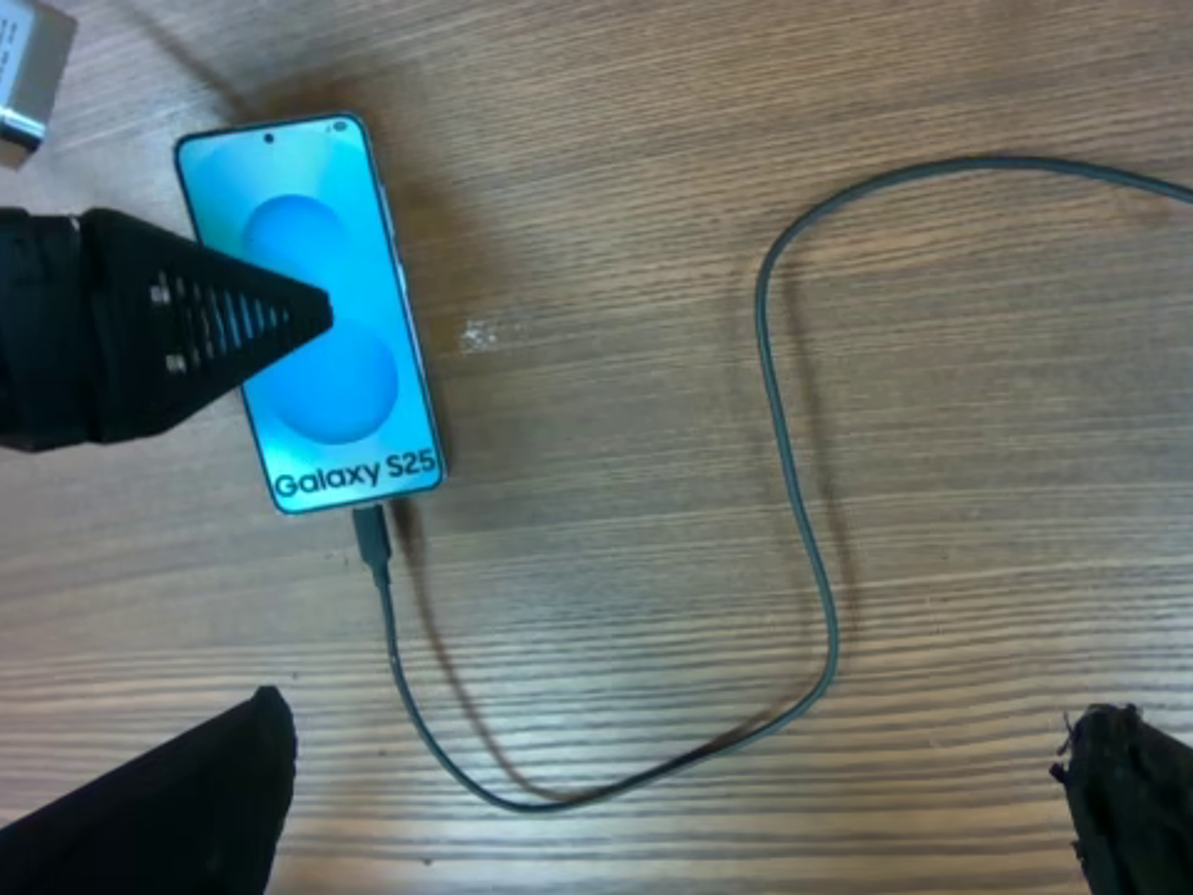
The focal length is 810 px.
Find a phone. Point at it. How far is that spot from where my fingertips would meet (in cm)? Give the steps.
Where the fingertips would meet: pixel (681, 741), depth ≈ 9.5 cm
Phone: pixel (284, 200), depth ≈ 29.3 cm
Forward = object depth - fingertip depth = 29.3 - 9.5 = 19.8 cm
Right of the fingertips ≈ -14.6 cm
Down from the fingertips ≈ -12.5 cm
Distance = √(forward² + right² + down²) = √(19.8² + (-14.6)² + (-12.5)²) = 27.6 cm
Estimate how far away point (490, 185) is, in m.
0.301
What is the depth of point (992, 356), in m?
0.288
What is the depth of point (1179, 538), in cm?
29.3
